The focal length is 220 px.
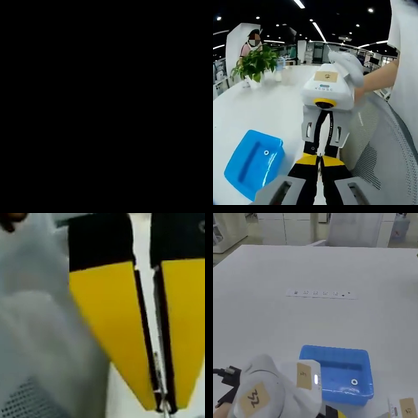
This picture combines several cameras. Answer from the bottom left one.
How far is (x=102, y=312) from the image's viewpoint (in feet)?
0.230

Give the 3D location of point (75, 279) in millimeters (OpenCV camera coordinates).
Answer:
(-10, -12, 75)

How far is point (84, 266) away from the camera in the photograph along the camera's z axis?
0.246 ft

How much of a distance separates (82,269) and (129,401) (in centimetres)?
14.6

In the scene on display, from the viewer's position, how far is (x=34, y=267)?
22.2 cm

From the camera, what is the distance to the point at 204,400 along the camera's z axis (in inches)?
6.41

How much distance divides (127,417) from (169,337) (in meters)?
0.132

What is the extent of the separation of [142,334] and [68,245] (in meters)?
0.041

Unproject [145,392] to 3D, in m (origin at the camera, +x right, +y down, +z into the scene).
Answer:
(0.014, 0.026, 0.070)

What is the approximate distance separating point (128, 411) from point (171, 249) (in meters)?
0.150

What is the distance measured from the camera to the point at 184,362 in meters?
0.067

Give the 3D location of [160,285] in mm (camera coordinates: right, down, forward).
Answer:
(18, -10, 69)

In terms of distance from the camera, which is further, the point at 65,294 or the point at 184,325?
the point at 65,294

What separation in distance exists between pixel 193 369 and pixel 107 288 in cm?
3.8

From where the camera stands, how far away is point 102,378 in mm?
230

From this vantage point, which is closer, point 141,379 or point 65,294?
point 141,379

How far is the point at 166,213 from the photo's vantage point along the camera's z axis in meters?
0.070

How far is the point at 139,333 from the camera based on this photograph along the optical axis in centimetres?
6.7

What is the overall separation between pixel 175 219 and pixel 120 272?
0.027m

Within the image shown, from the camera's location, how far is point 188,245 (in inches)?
2.66

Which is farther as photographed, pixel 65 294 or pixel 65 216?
pixel 65 294
